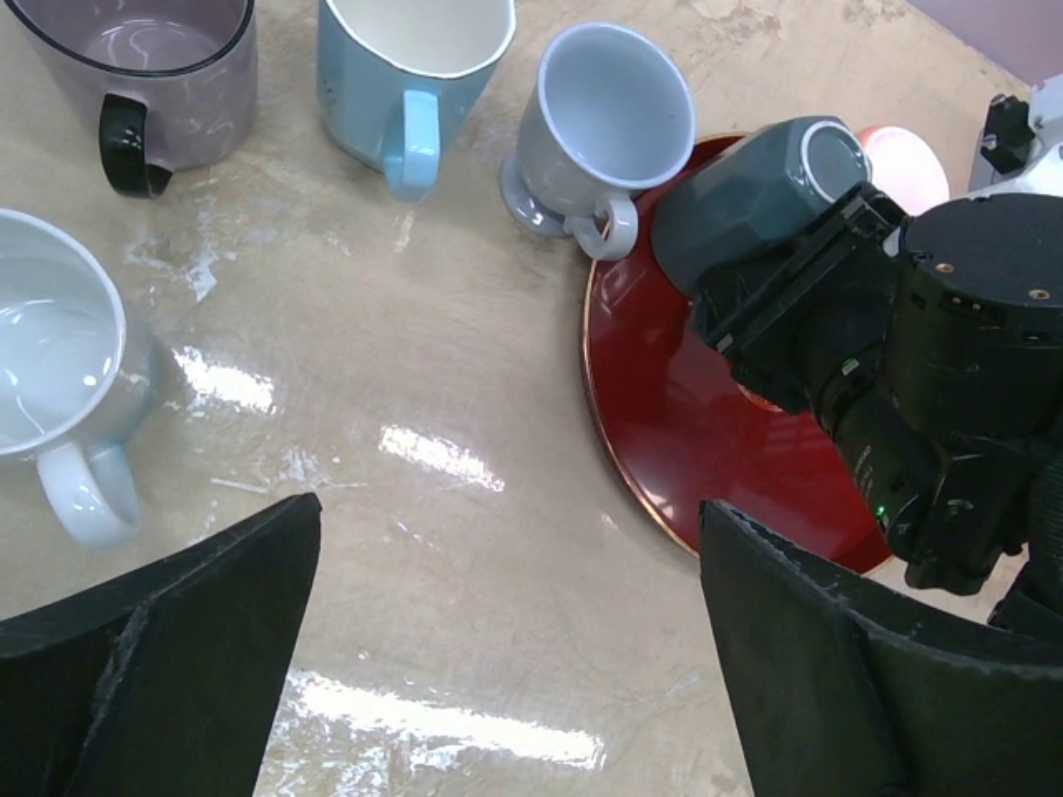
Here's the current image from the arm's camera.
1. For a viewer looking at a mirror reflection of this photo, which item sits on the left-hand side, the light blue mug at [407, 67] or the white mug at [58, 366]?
The light blue mug
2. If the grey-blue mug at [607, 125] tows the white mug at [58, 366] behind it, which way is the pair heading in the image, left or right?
Right
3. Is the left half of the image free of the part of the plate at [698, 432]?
Yes
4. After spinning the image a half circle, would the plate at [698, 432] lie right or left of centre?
Left
